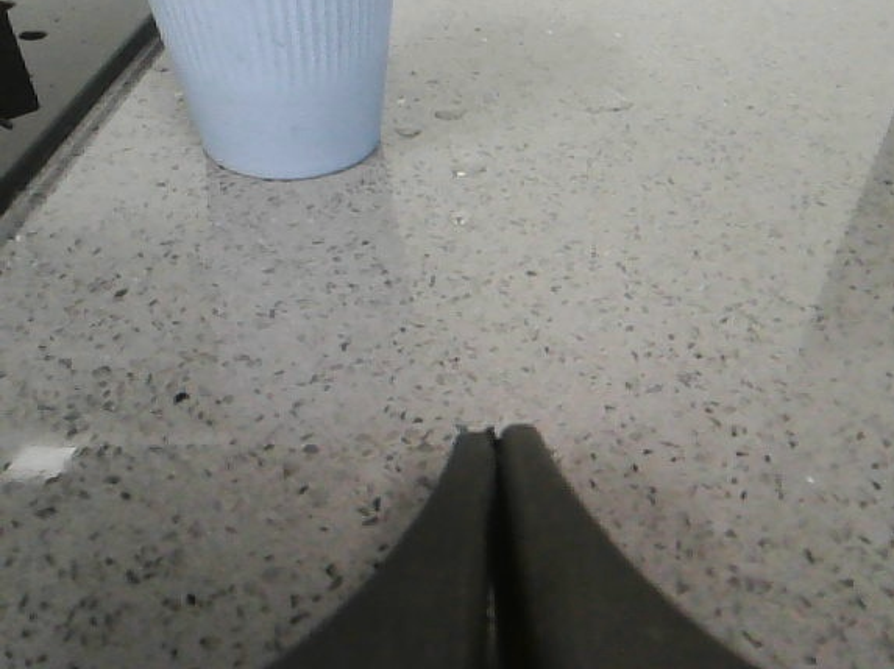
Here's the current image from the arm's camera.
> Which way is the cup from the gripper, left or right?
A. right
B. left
B. left
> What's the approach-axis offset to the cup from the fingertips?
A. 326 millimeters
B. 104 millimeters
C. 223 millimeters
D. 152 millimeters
B. 104 millimeters
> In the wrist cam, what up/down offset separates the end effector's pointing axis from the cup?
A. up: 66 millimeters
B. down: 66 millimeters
A. up: 66 millimeters
